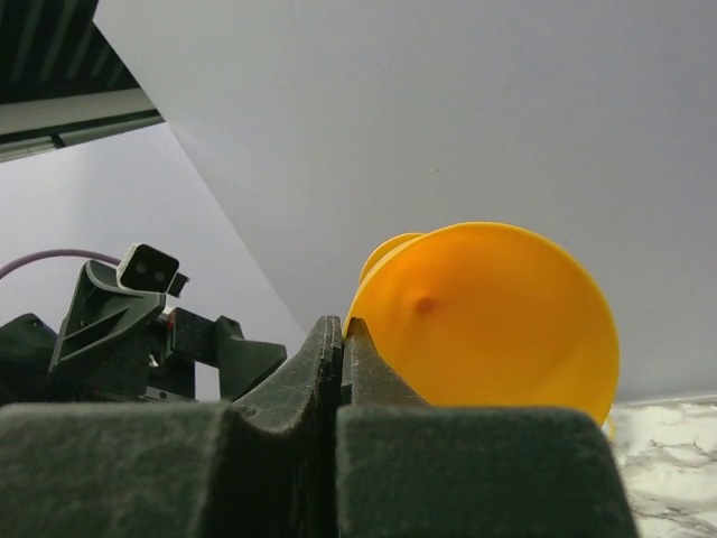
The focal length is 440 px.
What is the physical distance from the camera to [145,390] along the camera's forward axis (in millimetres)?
304

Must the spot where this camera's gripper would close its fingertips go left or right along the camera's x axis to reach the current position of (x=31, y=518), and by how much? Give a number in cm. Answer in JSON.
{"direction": "left", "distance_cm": 1.6}

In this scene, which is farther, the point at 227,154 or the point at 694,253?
the point at 227,154

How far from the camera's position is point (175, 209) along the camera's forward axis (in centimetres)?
102.1

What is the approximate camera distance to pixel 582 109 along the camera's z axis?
1.926 feet

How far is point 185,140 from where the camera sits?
1073mm

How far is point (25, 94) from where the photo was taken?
253.5cm

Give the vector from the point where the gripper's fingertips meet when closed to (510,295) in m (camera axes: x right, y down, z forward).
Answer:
(0.066, -0.010, 0.030)

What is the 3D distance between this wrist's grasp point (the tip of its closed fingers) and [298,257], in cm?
89.1

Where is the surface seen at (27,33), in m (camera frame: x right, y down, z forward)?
(-1.651, -1.180, 2.145)

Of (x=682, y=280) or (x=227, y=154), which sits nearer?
(x=682, y=280)

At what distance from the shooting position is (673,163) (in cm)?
55.9

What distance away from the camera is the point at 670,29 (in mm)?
508

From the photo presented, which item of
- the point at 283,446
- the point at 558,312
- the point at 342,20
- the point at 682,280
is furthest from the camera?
the point at 342,20

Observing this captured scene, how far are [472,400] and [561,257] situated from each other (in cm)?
6.8

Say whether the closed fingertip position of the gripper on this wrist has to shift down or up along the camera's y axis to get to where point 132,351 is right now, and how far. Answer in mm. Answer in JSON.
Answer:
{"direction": "down", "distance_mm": 37}

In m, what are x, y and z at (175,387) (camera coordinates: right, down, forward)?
(-0.148, 0.091, 0.346)

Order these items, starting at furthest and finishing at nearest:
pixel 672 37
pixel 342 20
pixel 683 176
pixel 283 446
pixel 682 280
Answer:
pixel 342 20, pixel 682 280, pixel 683 176, pixel 672 37, pixel 283 446

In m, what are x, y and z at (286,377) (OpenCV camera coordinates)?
(-0.016, 0.022, 0.093)

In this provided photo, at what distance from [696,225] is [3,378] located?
2.529 ft

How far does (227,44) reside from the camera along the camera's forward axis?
84.7 centimetres

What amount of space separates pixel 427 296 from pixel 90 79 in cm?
332.5

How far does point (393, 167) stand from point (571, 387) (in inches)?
25.54

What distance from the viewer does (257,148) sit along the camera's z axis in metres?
0.941

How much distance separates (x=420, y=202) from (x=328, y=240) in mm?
250

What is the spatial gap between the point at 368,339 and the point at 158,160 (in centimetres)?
107.0
